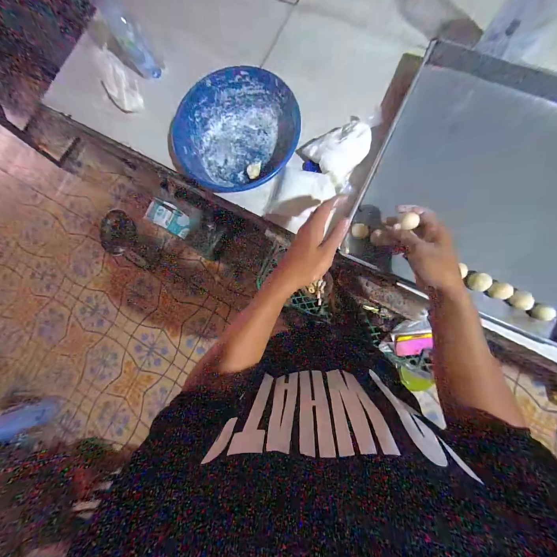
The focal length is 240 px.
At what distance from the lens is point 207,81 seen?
0.505 meters

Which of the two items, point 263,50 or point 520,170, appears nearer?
point 520,170

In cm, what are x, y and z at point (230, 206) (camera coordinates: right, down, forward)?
(-10.8, -16.3, 54.8)

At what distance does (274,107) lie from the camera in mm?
544

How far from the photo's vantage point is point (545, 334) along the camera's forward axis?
44.2 centimetres

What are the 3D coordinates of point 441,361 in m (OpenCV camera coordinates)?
(0.254, 0.130, 0.378)

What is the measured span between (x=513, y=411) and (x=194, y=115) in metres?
0.775

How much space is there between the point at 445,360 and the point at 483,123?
654 mm

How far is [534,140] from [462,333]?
536 millimetres

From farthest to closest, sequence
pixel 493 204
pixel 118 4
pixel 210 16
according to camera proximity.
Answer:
pixel 493 204
pixel 210 16
pixel 118 4

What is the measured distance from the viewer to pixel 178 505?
0.256m

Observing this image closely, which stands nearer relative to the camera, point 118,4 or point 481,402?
point 481,402

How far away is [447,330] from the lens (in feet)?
1.208

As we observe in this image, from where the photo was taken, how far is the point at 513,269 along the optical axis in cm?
60.1

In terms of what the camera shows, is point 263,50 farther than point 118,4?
Yes

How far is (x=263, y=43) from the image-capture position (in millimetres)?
642

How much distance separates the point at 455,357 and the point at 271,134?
566 mm

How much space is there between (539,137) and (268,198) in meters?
0.619

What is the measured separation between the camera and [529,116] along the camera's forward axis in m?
0.552

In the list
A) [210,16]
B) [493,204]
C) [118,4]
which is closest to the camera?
[118,4]

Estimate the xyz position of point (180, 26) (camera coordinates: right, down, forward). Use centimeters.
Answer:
(-23.1, -59.6, 57.2)

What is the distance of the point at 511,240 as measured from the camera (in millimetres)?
608

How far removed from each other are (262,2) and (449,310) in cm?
81.3
